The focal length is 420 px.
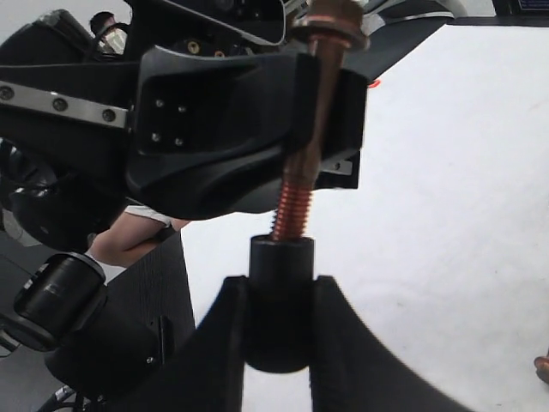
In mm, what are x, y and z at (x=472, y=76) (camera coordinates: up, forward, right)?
(155, 586, 266)

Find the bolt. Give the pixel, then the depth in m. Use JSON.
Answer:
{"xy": [303, 179], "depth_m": 0.107}

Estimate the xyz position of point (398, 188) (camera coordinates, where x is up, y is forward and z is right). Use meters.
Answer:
(0.000, 0.497, 0.140)

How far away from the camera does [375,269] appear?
42.1cm

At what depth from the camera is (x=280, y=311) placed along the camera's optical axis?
0.104 m

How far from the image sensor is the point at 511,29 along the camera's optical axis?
0.622m

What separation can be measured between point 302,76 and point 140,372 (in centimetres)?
47.5

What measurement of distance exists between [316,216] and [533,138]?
0.256 m

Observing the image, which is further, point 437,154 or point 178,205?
point 437,154

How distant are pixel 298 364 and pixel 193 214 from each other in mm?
70

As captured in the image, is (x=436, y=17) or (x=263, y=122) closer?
(x=263, y=122)

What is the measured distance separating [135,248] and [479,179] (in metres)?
1.338

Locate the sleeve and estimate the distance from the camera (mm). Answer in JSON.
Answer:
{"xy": [281, 257], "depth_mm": 105}

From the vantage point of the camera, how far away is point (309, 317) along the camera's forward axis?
0.342 feet

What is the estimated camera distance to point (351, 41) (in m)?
0.104

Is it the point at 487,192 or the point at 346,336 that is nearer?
the point at 346,336

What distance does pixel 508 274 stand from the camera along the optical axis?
0.338 m

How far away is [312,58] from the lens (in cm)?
10.5

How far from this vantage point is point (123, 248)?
149.5 centimetres
